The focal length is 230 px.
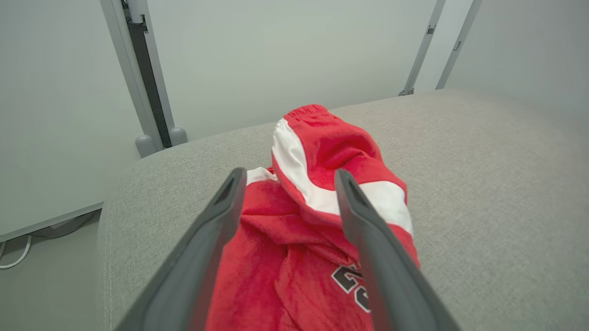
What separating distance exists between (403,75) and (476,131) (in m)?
0.69

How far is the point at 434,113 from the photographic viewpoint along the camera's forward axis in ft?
1.57

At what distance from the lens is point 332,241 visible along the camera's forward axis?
16.4 centimetres

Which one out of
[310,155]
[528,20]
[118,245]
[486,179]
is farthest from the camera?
[528,20]

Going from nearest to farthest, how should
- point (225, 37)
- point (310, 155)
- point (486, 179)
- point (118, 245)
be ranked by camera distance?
1. point (310, 155)
2. point (118, 245)
3. point (486, 179)
4. point (225, 37)

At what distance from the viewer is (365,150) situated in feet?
0.64

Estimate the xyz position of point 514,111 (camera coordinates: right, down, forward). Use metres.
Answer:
(0.538, -0.126, 0.525)

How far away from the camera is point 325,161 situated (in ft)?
0.60

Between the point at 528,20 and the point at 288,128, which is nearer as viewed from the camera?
the point at 288,128

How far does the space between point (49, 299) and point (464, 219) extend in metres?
0.82

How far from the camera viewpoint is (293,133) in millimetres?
187

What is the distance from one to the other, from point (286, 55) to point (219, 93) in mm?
217

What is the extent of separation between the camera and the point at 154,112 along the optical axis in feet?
1.78

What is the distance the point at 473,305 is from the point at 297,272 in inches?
5.79

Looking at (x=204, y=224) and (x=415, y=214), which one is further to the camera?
(x=415, y=214)

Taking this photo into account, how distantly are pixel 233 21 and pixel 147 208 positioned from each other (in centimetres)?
46.5

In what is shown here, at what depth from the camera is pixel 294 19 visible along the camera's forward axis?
1.935ft

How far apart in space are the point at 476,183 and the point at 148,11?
635 millimetres

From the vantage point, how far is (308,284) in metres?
0.17

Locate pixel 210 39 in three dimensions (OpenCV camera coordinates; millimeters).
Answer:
(-193, -287, 515)

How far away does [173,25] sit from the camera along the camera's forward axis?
461 millimetres

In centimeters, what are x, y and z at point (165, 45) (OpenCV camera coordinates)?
(-27.5, -25.4, 47.5)

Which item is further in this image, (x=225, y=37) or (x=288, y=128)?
(x=225, y=37)
